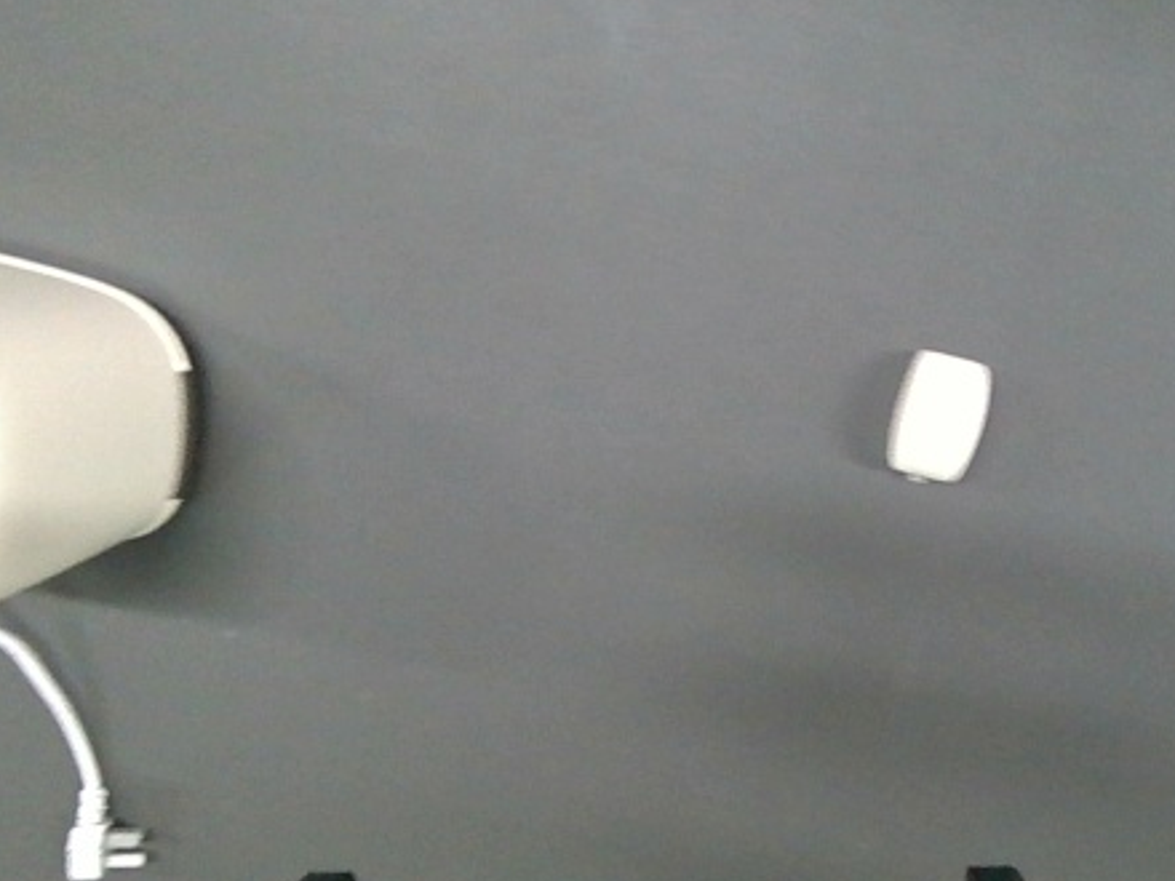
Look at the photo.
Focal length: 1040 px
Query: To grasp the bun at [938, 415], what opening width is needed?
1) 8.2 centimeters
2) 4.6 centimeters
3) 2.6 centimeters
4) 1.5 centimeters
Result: 2
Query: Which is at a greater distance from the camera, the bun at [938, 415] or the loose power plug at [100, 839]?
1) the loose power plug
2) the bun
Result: 1
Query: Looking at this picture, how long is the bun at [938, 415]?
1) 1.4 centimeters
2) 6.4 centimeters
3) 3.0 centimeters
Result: 2
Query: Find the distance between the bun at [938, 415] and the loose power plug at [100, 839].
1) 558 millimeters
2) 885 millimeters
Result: 1
